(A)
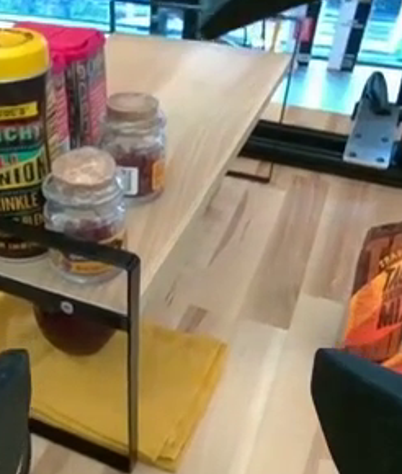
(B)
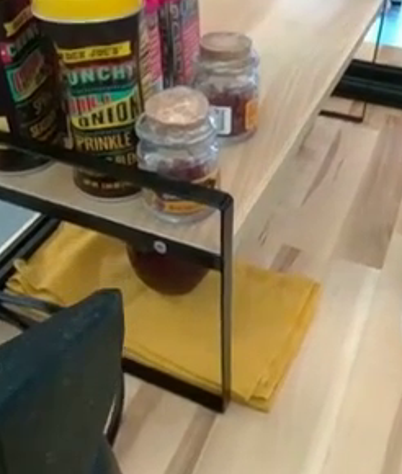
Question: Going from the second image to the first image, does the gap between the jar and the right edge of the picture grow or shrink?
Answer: grow

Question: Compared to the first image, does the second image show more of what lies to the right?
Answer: no

